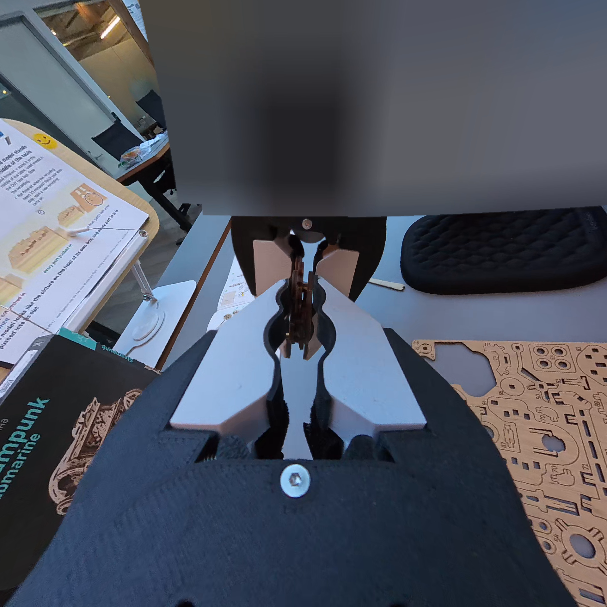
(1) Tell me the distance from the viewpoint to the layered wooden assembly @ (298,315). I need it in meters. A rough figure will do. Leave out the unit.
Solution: 0.14
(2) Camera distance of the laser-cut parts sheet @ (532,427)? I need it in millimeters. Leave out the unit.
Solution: 190
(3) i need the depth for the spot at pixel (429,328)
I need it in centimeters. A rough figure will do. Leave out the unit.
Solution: 27
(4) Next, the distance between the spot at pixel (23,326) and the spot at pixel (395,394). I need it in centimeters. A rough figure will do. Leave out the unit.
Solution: 43
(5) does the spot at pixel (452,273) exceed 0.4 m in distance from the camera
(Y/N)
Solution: N
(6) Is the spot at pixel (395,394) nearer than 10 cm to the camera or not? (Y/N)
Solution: Y
